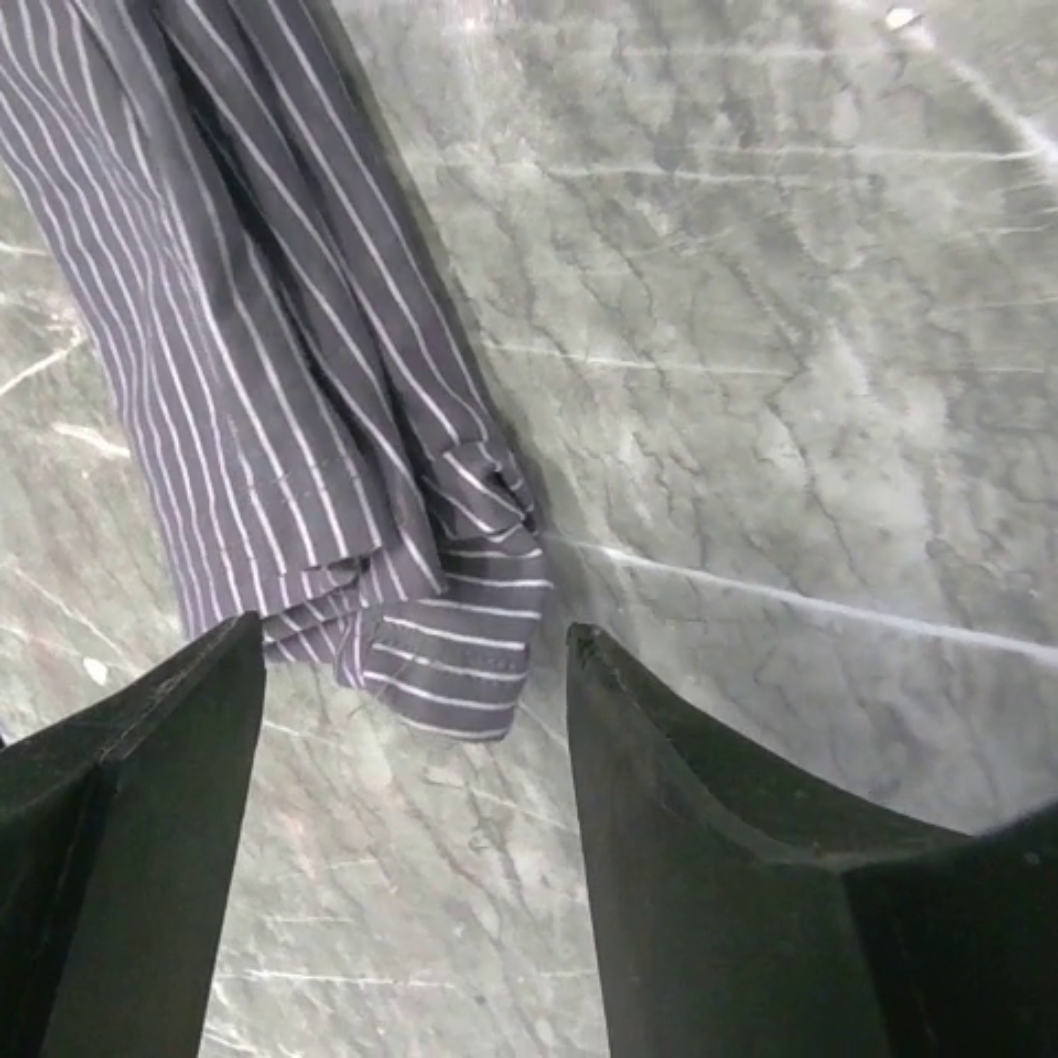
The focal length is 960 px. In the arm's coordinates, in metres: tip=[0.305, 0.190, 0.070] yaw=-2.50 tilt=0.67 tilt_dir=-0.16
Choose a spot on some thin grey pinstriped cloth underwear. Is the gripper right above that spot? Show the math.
Thin grey pinstriped cloth underwear: at (177, 126)
Going straight down, the gripper lands at: (566, 509)
Error right in the image ~ -0.069 m
Error up in the image ~ 0.074 m
Image right, in the arm's axes = (cos(yaw), sin(yaw)) = (cos(-2.50), sin(-2.50)) = (-0.801, -0.598)
Image up, in the arm's axes = (-sin(yaw), cos(yaw)) = (0.598, -0.801)
Move = error right * image right + error up * image up = -0.069 * (-0.801, -0.598) + 0.074 * (0.598, -0.801) = (0.100, -0.018) m
Target = tip + move = (0.305, 0.190) + (0.100, -0.018) = (0.405, 0.172) m
Length of the move = sqrt(0.100**2 + (-0.018)**2) = 0.102 m
Lined up (within 0.02 m)? 0.102 >= 0.02, so no
